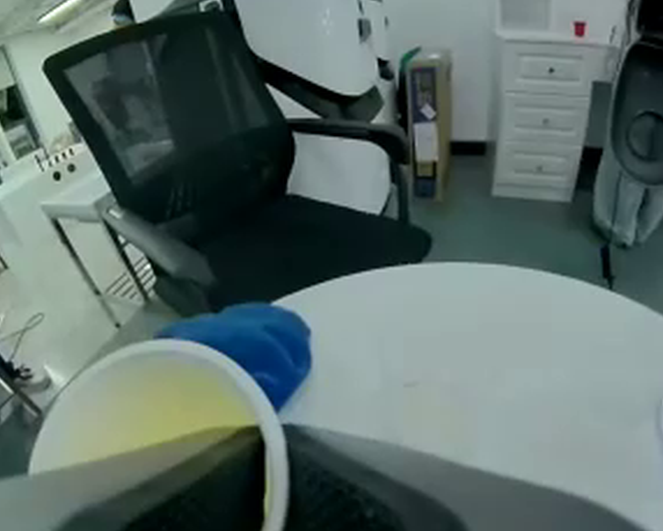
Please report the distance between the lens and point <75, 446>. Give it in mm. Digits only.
99

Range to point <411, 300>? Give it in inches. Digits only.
11.7

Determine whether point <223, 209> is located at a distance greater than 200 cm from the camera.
No.

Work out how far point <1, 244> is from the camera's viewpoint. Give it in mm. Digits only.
2596

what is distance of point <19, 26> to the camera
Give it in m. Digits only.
3.377

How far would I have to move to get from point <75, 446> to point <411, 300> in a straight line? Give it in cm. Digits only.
25.7

